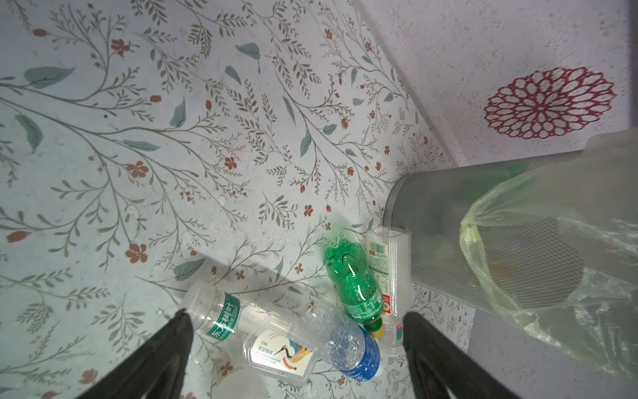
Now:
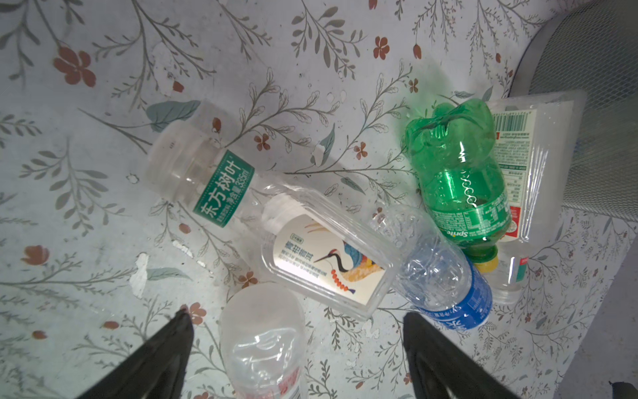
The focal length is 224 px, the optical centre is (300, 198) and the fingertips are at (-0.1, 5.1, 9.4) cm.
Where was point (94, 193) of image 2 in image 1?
[134, 326]
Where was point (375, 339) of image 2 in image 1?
[314, 398]
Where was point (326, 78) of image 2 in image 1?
[278, 232]
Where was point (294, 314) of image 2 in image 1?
[259, 391]
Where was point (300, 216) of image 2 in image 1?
[266, 330]
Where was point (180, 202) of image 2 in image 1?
[199, 330]
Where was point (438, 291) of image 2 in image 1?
[346, 358]
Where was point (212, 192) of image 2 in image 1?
[219, 324]
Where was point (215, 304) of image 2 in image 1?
[202, 390]
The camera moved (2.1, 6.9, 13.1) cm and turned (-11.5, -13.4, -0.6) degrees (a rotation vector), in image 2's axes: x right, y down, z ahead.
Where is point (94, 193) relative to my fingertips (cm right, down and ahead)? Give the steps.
Same point in image 1: (134, 326)
Lens distortion: small
With the camera's turn undone = (134, 326) rotated by (11.5, 13.4, 0.6) degrees = (213, 259)
Disparity in x = 213 - 94 = 119 px
Pixels from centre = 213 - 300 = -87 px
Depth = (focal length * move right - pixels from centre * move ahead) / disparity = (224 * 2.1 - (-87) * 13.1) / 119 = (470.4 - (-1139.7)) / 119 = 1610.1 / 119 = 13.5 cm
Right of the camera = (x - centre x) * depth / focal length = (94 - 300) * 13.5 / 224 = -12.4 cm
Down from the camera = (y - centre y) * depth / focal length = (193 - 198) * 13.5 / 224 = -0.3 cm
From the fingertips = (right, down, depth) - fingertips = (-12.4, -0.3, 13.5) - (-0.1, 5.1, 9.4) = (-12.3, -5.4, 4.1) cm
Between the fingers? no
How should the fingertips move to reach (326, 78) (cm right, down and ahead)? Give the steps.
Same point in image 1: (278, 232)
Lens distortion: small, but non-square pixels can throw off triangulation
Estimated depth ~ 17.4 cm
Right of the camera ~ 2.1 cm
Down from the camera ~ -8.7 cm
From the fingertips = (right, down, depth) - fingertips = (2.1, -8.7, 17.4) - (-0.1, 5.1, 9.4) = (2.2, -13.8, 8.0) cm
Between the fingers? no
